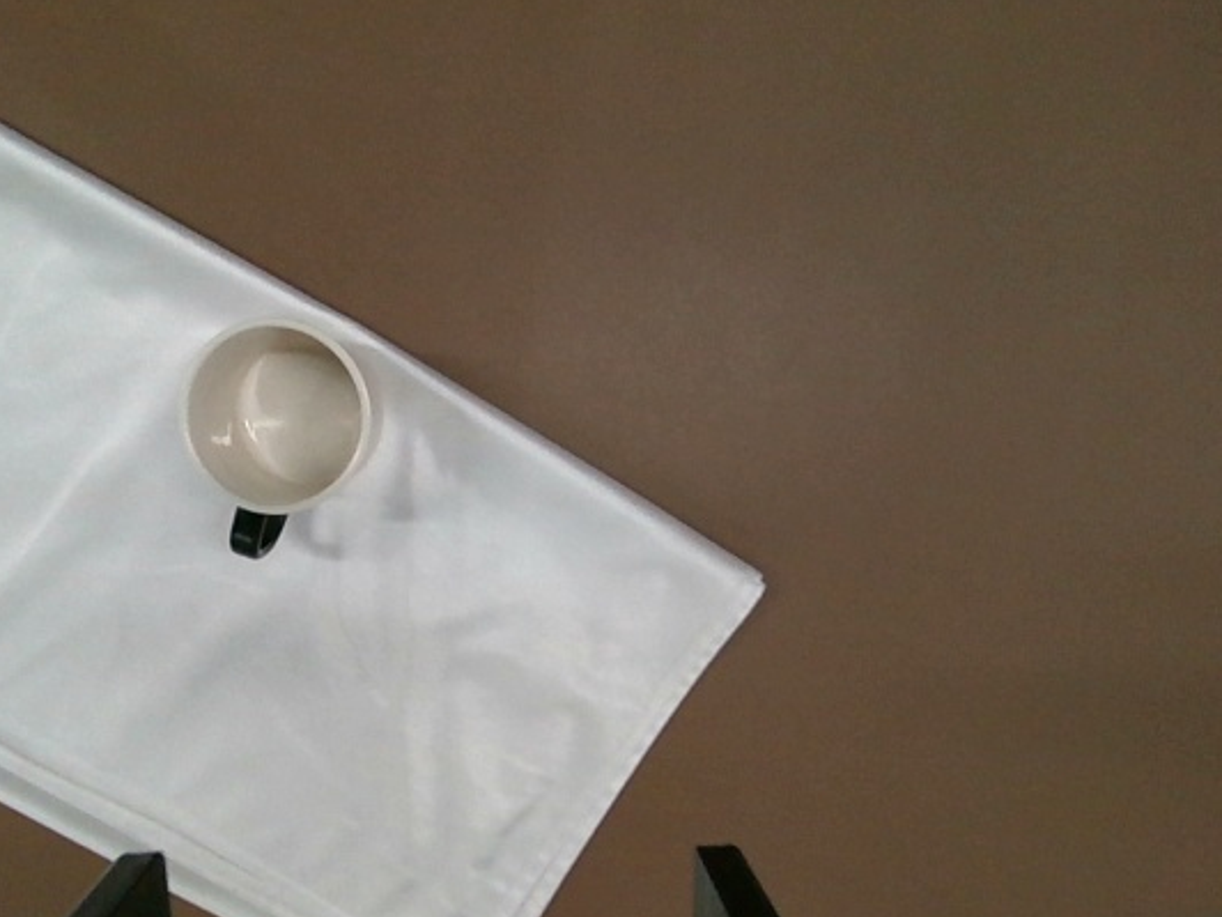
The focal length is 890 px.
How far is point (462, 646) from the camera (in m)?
0.530
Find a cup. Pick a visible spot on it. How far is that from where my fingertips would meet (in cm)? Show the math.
Where the fingertips would meet: pixel (433, 860), depth ≈ 16.4 cm
Cup: pixel (281, 419), depth ≈ 51.3 cm
Ahead = object depth - fingertip depth = 51.3 - 16.4 = 34.9 cm
Right of the fingertips ≈ -11.1 cm
Down from the fingertips ≈ -12.8 cm
Distance = sqrt(ahead^2 + right^2 + down^2) = sqrt(34.9^2 + (-11.1)^2 + (-12.8)^2) = 38.8 cm
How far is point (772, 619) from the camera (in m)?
0.529
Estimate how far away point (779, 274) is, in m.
0.502
